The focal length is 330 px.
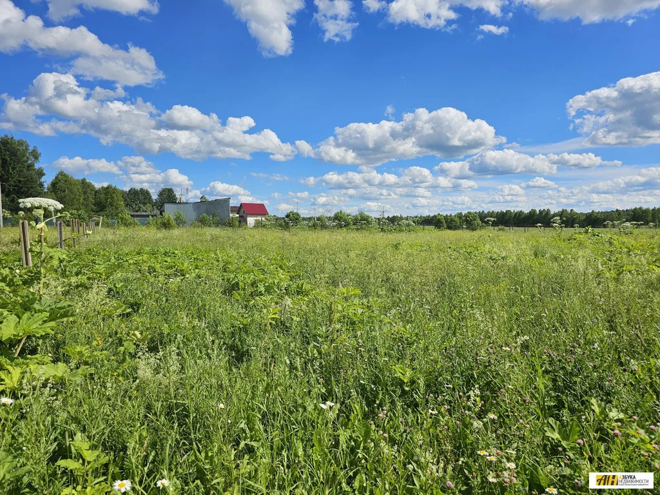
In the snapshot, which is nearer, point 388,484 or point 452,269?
point 388,484

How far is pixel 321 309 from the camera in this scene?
14.0 ft

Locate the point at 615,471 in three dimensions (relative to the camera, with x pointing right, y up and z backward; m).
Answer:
(1.47, -1.15, -1.72)

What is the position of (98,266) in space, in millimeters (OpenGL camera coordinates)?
(-4463, -367, -6457)

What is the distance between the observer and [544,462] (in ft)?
6.09

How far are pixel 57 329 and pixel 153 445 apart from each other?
2.39 m

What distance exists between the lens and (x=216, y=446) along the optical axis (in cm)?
187

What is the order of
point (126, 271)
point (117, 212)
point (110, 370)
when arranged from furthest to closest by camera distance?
point (117, 212)
point (126, 271)
point (110, 370)

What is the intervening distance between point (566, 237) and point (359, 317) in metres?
13.7

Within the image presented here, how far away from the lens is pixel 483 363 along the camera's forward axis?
2.78 metres

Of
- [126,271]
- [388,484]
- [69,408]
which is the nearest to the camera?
[388,484]

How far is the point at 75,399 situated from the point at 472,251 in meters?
10.4

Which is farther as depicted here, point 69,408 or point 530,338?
point 530,338

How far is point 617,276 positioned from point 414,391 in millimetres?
5089

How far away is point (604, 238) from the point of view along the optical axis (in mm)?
11477

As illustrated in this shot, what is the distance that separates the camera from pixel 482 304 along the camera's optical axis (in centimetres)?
471

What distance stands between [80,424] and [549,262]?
844 centimetres

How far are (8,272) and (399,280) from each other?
246 inches

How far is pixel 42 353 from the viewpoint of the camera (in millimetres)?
3285

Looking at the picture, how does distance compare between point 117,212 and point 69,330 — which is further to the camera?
point 117,212

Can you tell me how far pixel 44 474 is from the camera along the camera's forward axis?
69.6 inches

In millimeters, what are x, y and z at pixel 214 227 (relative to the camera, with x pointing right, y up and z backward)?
(-9345, 1597, -27156)

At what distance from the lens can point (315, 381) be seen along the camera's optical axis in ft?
9.05
